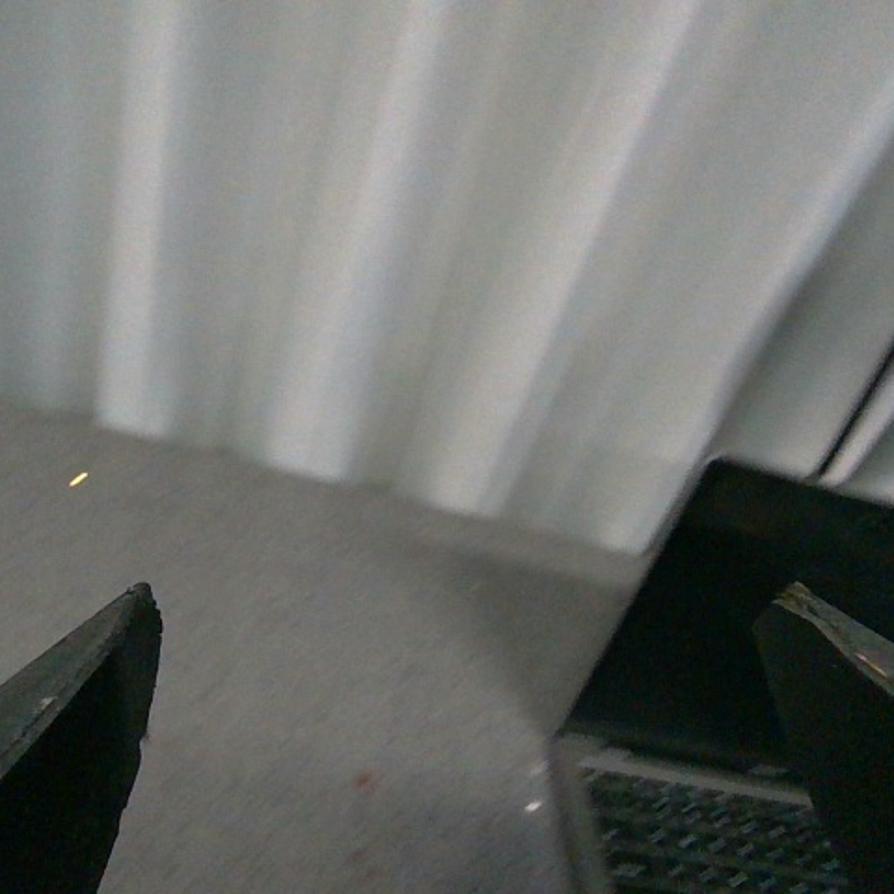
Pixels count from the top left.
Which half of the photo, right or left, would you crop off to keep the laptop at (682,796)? left
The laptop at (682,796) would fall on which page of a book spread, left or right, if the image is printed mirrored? left
